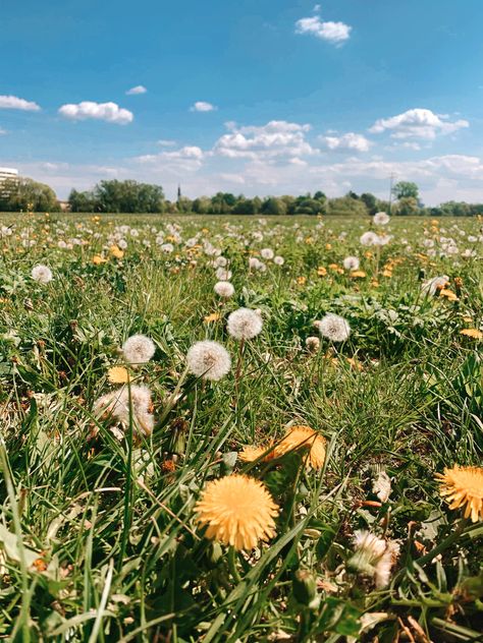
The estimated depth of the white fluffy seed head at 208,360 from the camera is 56 centimetres.
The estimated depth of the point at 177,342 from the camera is 76 centimetres.
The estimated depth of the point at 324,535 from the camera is 44 centimetres.
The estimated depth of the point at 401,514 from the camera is 50 centimetres.
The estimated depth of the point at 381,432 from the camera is 60 centimetres.
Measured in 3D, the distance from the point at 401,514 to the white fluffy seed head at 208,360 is 21 centimetres.
